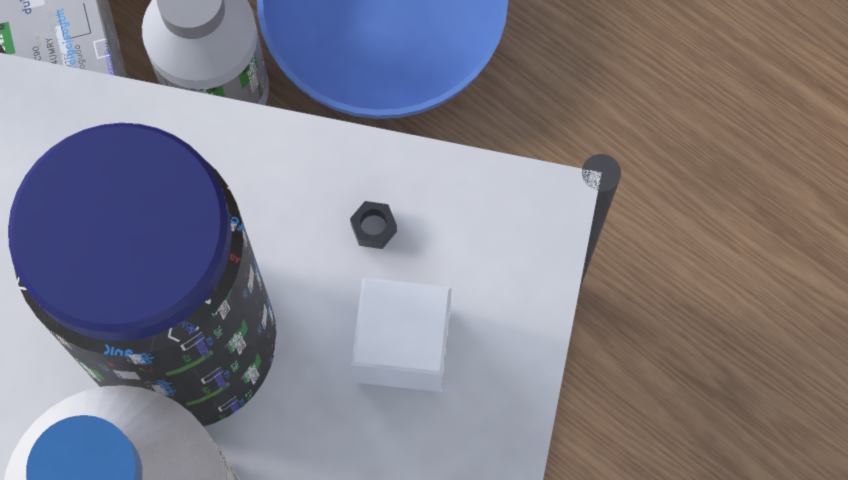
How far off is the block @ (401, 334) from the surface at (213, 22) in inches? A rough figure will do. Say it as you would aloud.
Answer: Nine inches.
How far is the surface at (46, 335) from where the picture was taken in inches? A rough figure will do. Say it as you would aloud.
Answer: Twenty-five inches.
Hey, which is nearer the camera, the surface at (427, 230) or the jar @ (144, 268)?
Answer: The jar @ (144, 268).
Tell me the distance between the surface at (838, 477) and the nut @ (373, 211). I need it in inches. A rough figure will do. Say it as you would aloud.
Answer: Twelve inches.
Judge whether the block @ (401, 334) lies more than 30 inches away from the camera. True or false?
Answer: False.
